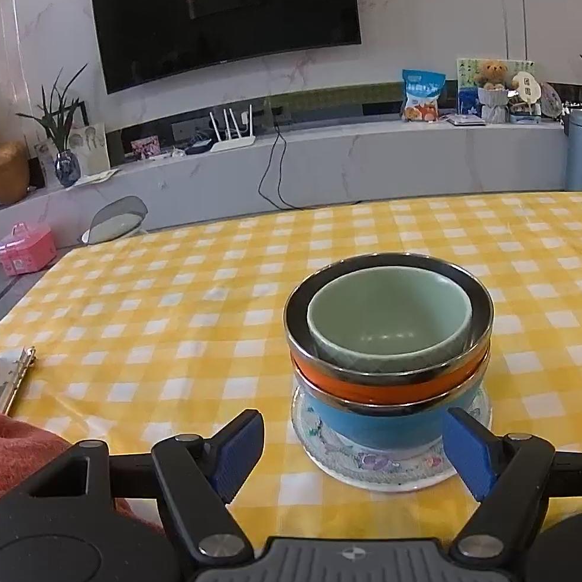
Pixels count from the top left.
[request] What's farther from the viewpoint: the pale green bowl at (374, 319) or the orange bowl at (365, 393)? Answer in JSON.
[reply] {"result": "pale green bowl"}
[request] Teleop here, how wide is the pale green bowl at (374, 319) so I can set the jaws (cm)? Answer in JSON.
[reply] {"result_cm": 10.0}
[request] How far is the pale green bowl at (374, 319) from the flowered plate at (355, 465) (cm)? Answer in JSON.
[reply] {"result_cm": 9.8}
